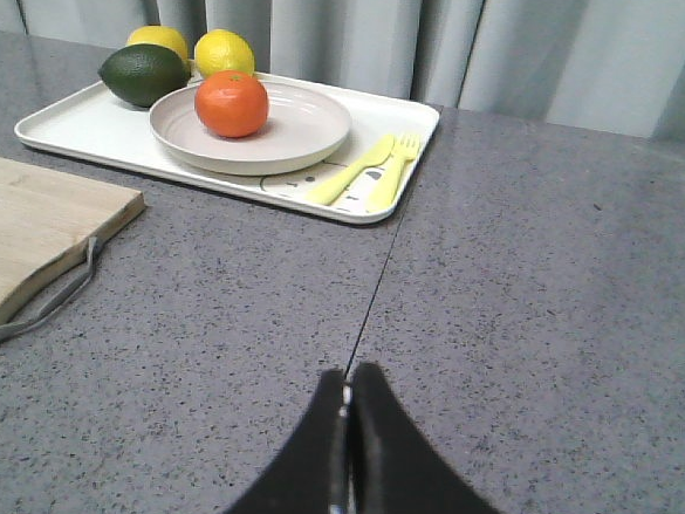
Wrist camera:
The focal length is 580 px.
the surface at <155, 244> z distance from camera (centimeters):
44.4
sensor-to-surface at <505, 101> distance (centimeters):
71.4
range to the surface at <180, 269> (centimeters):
41.9
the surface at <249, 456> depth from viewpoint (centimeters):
30.1
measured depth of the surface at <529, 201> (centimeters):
53.8
